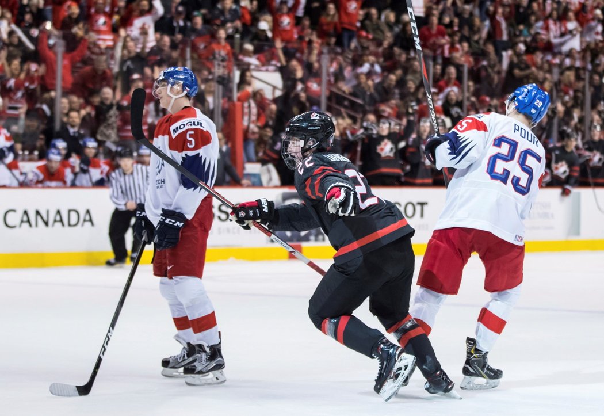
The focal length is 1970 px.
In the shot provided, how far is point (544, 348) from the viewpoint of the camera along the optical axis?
9.70 meters

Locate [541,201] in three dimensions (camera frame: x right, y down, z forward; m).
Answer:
(2.87, -0.08, 23.58)

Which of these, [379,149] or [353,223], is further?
[379,149]

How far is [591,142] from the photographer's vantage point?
25891 millimetres

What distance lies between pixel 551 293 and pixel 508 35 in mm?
14662

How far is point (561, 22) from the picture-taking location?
3039 centimetres

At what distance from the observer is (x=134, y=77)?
756 inches

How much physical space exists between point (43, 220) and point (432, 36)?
9.48 m

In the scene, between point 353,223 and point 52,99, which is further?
point 52,99

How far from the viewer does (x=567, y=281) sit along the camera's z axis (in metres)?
16.6

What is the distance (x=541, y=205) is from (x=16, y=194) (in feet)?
25.7

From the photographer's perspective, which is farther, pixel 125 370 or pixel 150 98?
pixel 150 98

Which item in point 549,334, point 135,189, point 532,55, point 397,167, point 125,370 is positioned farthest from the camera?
point 532,55

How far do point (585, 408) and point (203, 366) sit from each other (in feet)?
5.65

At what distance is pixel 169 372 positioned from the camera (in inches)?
324

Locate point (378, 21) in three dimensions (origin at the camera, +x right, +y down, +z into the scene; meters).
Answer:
(1.00, -2.46, 25.94)

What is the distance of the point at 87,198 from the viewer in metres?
18.7

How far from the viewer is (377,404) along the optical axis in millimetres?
6988

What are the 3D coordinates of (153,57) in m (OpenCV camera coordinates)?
(-1.47, -1.49, 19.50)

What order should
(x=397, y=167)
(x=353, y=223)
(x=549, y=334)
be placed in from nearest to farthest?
1. (x=353, y=223)
2. (x=549, y=334)
3. (x=397, y=167)

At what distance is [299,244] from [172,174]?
12.7 m

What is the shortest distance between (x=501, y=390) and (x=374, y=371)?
0.95 meters

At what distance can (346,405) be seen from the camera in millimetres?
6957
